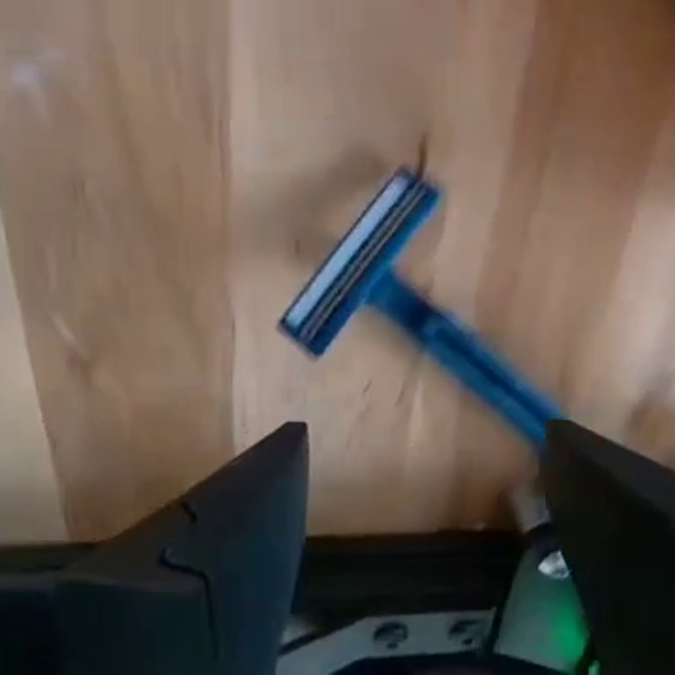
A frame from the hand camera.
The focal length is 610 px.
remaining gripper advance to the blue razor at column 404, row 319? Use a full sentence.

Only counting the approach direction, the blue razor at column 404, row 319 is forward of the fingertip plane by 3.3 cm.

